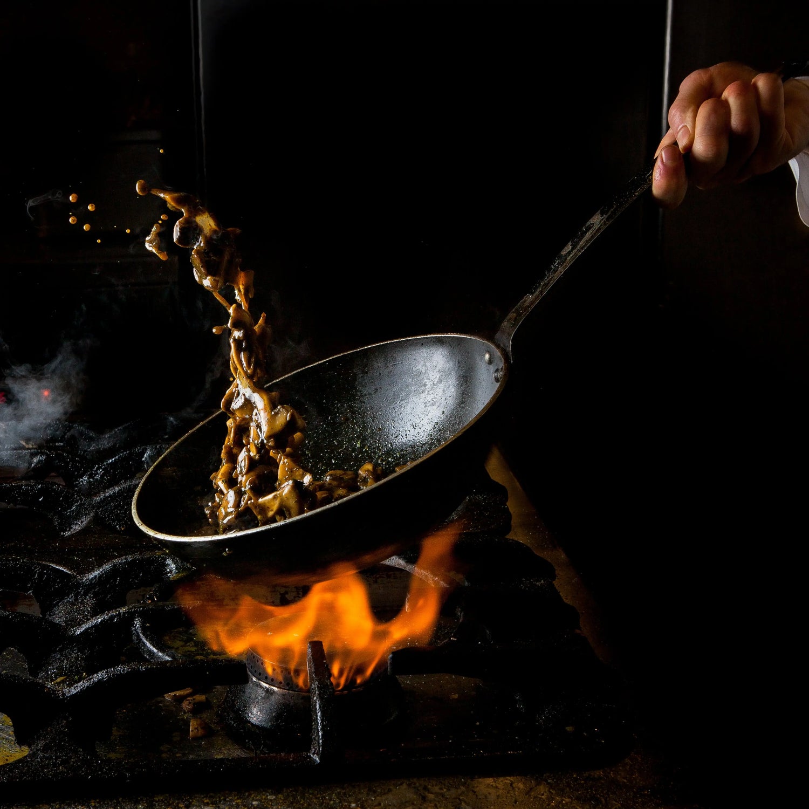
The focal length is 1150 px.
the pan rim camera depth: 66.8 centimeters
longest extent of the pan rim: 24.9 centimeters
